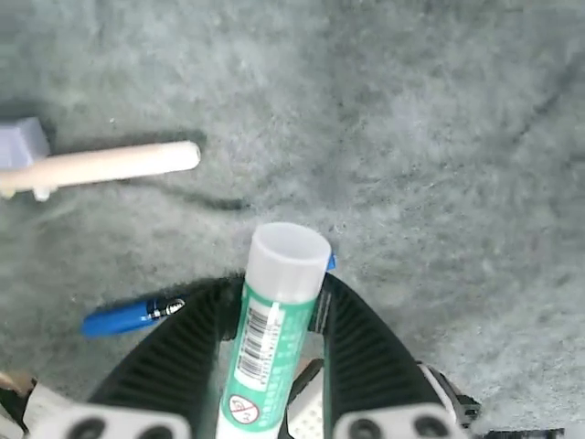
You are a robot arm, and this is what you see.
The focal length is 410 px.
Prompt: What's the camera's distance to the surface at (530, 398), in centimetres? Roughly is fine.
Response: 28 cm, roughly.

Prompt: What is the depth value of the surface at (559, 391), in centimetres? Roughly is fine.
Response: That's 28 cm.

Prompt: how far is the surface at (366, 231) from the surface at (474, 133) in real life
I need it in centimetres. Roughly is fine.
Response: About 6 cm apart.

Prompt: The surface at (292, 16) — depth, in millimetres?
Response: Roughly 149 mm.

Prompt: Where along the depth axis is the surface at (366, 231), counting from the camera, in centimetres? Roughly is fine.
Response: That's 20 cm.

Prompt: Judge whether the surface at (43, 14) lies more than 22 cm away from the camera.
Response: No

